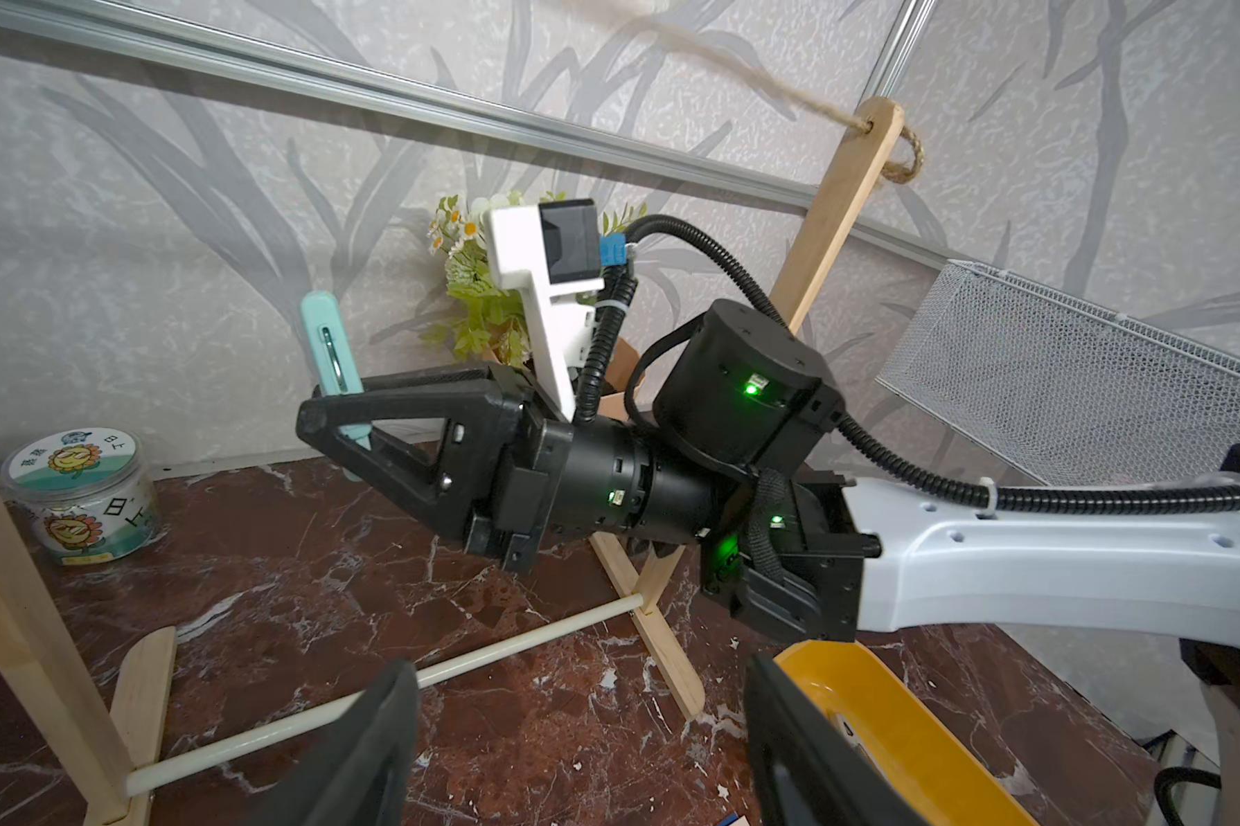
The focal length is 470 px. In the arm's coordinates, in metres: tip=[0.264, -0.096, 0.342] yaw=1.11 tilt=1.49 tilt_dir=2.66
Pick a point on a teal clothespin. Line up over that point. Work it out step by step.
Teal clothespin: at (337, 370)
Where the gripper would land: below the picture
Offset right in the picture ≈ -0.096 m
Offset up in the picture ≈ 0.110 m
Picture right, in the arm's axes = (cos(yaw), sin(yaw)) = (cos(1.11), sin(1.11)) = (0.445, 0.896)
Picture up, in the arm's axes = (-sin(yaw), cos(yaw)) = (-0.896, 0.445)
Move = offset right * picture right + offset up * picture up = -0.096 * (0.445, 0.896) + 0.110 * (-0.896, 0.445) = (-0.141, -0.037) m
New position = tip + move = (0.264, -0.096) + (-0.141, -0.037) = (0.123, -0.133) m
Length of the move = sqrt((-0.141)^2 + (-0.037)^2) = 0.146 m
Lined up to begin with (within 0.02 m)? 0.146 >= 0.02, so no
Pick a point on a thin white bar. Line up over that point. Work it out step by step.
Thin white bar: at (198, 759)
Where the gripper would land: below the picture
Offset right in the picture ≈ -0.191 m
Offset up in the picture ≈ 0.097 m
Picture right, in the arm's axes = (cos(yaw), sin(yaw)) = (cos(1.11), sin(1.11)) = (0.445, 0.896)
Picture up, in the arm's axes = (-sin(yaw), cos(yaw)) = (-0.896, 0.445)
Move = offset right * picture right + offset up * picture up = -0.191 * (0.445, 0.896) + 0.097 * (-0.896, 0.445) = (-0.172, -0.128) m
New position = tip + move = (0.264, -0.096) + (-0.172, -0.128) = (0.092, -0.224) m
Length of the move = sqrt((-0.172)^2 + (-0.128)^2) = 0.214 m
Lined up to begin with (within 0.02 m)? 0.214 >= 0.02, so no
